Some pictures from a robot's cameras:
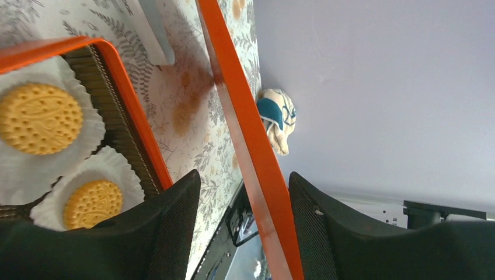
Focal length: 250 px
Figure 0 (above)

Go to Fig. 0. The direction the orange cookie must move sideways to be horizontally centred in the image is right.
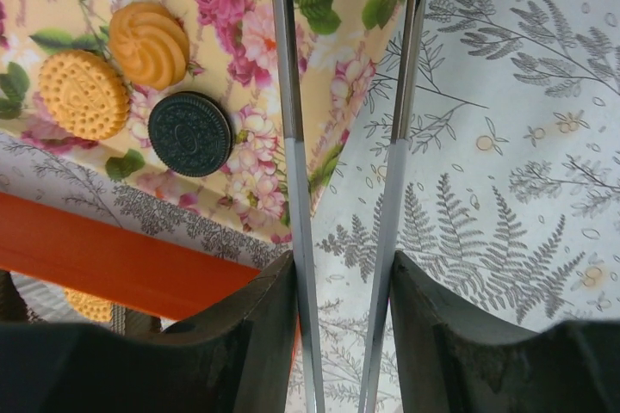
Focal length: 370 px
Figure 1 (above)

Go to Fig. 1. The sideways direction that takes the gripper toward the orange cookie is left.
